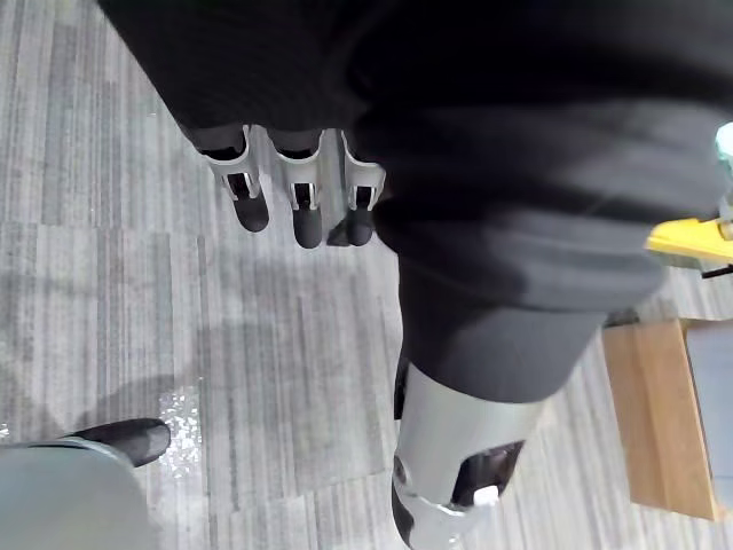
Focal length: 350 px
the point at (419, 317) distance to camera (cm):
7.3
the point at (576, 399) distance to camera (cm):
96.1
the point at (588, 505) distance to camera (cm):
87.5
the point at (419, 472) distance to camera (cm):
9.0
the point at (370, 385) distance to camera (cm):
69.0
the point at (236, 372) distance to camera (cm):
59.2
